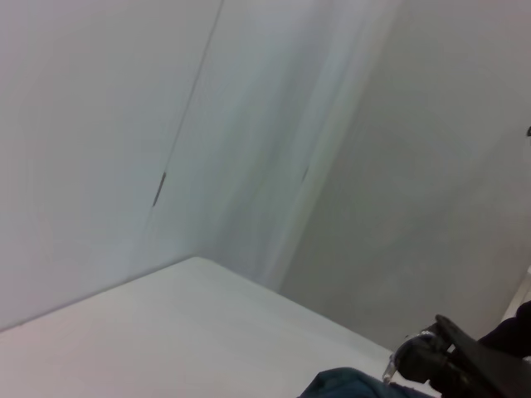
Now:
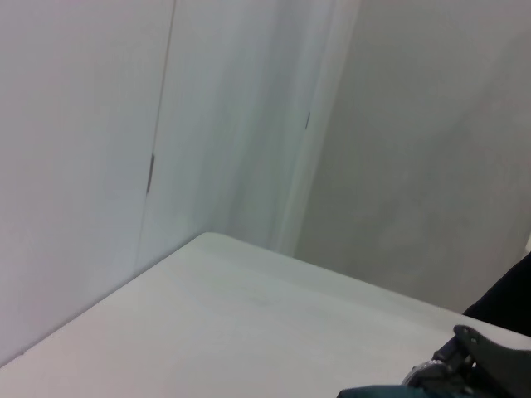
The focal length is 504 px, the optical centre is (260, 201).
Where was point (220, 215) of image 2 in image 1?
[212, 243]
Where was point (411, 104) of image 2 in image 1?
[403, 175]
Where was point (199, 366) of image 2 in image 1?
[176, 364]
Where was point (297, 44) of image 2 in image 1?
[305, 102]
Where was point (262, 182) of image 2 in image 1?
[255, 222]
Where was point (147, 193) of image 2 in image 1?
[153, 206]
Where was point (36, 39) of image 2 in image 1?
[95, 56]
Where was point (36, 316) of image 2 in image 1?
[40, 294]
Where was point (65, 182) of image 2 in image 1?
[89, 179]
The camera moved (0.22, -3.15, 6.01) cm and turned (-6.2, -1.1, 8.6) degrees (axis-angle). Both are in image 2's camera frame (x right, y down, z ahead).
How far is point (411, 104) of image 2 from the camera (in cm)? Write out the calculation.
Match in image 1: (403, 175)
Lens distortion: small
With the camera's turn undone = (403, 175) rotated by (6.2, 1.1, -8.6) degrees = (406, 97)
Disparity in y = 97 - 104 = -7 px, too small to triangulate
Depth by eye: about 139.9 cm
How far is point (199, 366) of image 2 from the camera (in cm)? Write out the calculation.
Match in image 1: (176, 364)
Lens distortion: small
With the camera's turn undone = (176, 364) rotated by (6.2, 1.1, -8.6) degrees = (209, 315)
Disparity in y = 315 - 366 = -51 px
Pixels from centre = 315 - 201 = 114 px
Depth = (focal length * move down - pixels from centre * move ahead) / disparity = (504 * (-3.15) - 114 * 6.01) / (-51) = (-1587.6 - 685.14) / (-51) = -2272.74 / (-51) = 44.6 cm
